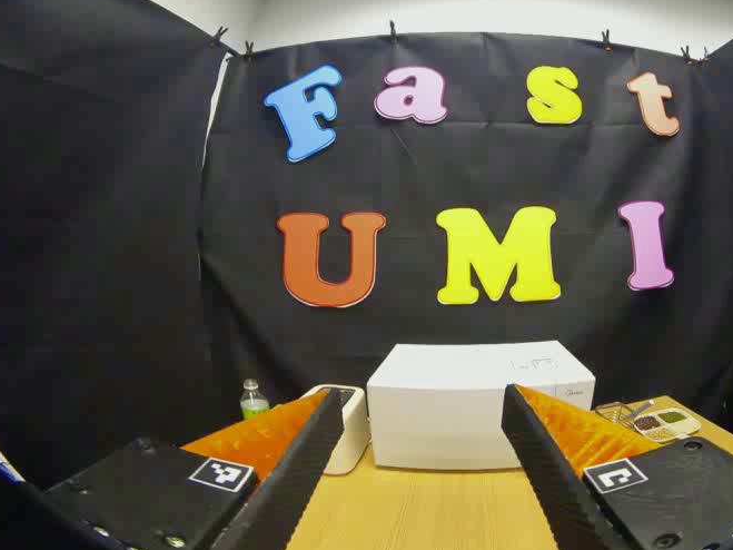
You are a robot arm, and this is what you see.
> How far away from the viewer does the microwave oven @ (466, 405) sit in cm? Roughly is fine.
Roughly 54 centimetres from the viewpoint.
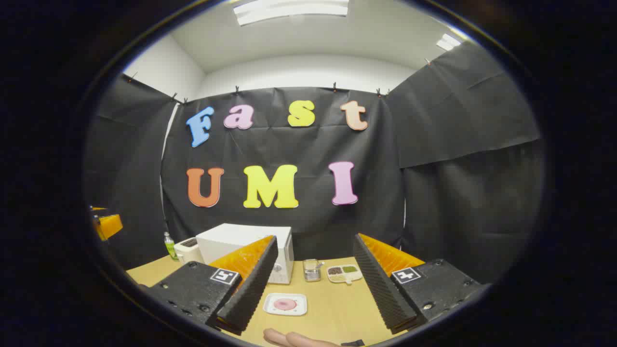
> How far away from the viewer does the small metal rack @ (312, 270) sit in cm? Roughly is fine.
Roughly 57 centimetres from the viewpoint.
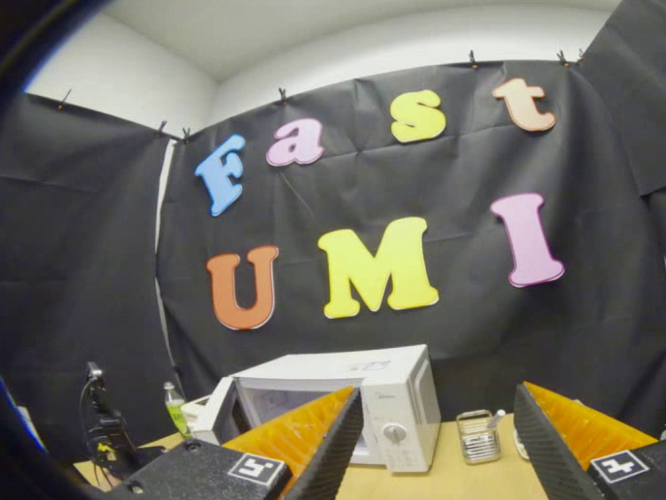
> How far away from the viewer does pixel (517, 215) sit in cm? Roughly is fine.
Roughly 77 centimetres from the viewpoint.
